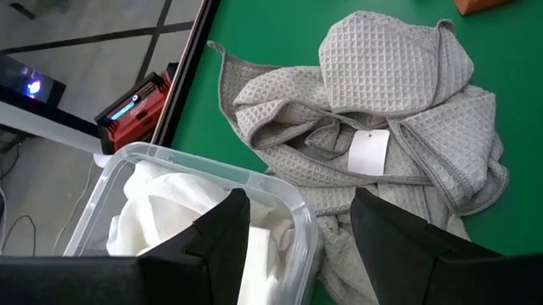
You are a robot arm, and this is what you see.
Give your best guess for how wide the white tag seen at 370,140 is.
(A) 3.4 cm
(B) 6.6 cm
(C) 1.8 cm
A
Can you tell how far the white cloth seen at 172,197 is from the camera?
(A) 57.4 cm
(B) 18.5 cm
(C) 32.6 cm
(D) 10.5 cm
B
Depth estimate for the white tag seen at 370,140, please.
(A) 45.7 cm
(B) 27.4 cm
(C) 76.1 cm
B
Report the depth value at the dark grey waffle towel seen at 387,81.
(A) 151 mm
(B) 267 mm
B
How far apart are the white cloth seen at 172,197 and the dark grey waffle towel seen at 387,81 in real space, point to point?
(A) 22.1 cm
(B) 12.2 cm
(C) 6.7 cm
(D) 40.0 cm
A
